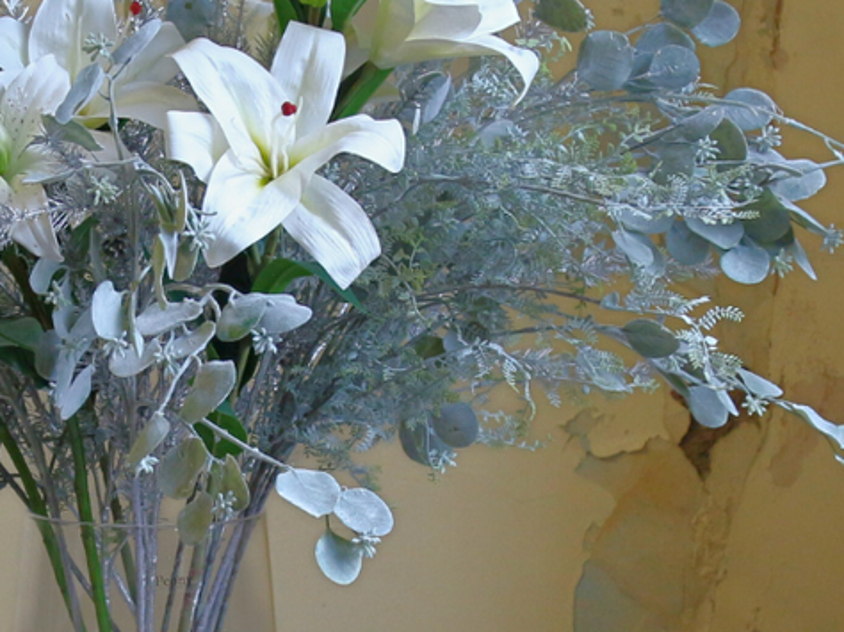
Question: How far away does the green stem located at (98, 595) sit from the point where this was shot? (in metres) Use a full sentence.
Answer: In camera coordinates, the green stem located at (98, 595) has a depth of 1.701 m.

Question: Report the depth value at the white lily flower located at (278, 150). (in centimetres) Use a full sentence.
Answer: The white lily flower located at (278, 150) lies at roughly 154.9 cm from the camera.

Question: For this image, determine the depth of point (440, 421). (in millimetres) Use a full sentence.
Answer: Point (440, 421) is at a depth of 1712 mm.

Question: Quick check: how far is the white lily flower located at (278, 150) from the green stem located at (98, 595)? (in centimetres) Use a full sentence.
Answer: The distance separating the white lily flower located at (278, 150) and the green stem located at (98, 595) is roughly 33.2 cm.

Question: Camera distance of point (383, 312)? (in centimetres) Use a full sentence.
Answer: The distance between the lens and point (383, 312) is 167.8 cm.

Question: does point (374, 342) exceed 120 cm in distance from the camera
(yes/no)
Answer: yes

